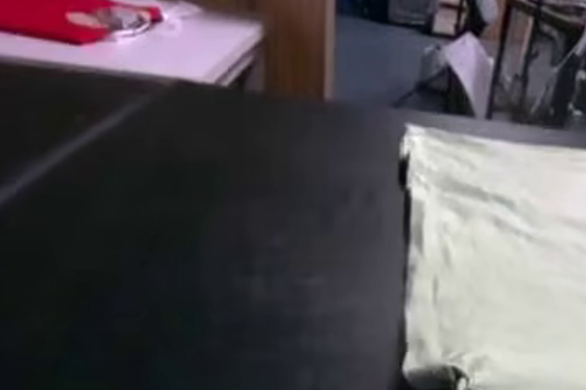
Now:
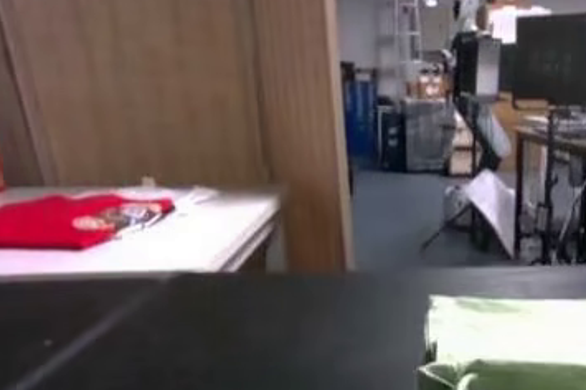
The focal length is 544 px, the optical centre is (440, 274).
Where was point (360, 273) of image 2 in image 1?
[342, 104]
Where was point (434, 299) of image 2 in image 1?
[409, 127]
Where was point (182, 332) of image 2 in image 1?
[191, 127]
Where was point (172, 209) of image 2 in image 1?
[160, 19]
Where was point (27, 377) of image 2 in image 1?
[67, 142]
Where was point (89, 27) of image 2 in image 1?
out of view
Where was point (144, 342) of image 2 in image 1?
[160, 130]
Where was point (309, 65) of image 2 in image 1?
out of view
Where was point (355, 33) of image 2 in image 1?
out of view
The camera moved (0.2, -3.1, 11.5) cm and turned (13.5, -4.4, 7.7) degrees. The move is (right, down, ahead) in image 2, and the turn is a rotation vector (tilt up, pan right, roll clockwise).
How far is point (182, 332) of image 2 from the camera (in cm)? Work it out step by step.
Match in image 1: (191, 127)
Lens distortion: small
Corrected for the turn = (191, 127) rotated by (-13.5, 4.4, -7.7) degrees = (238, 290)
Shift in x = 238 - 182 = 56 px
Pixels from centre = 238 - 440 = -202 px
Depth = (focal length * move right - pixels from centre * move ahead) / shift = (544 * 0.2 - (-202) * 11.5) / 56 = (108.8 - (-2323)) / 56 = 2431.8 / 56 = 43.4 cm
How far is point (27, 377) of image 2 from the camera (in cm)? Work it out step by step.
Match in image 1: (67, 142)
Lens distortion: small
Corrected for the turn = (67, 142) rotated by (-13.5, 4.4, -7.7) degrees = (126, 320)
Shift in x = 126 - 27 = 99 px
Pixels from centre = 126 - 440 = -314 px
Depth = (focal length * move right - pixels from centre * move ahead) / shift = (544 * 0.2 - (-314) * 11.5) / 99 = (108.8 - (-3611)) / 99 = 3719.8 / 99 = 37.6 cm
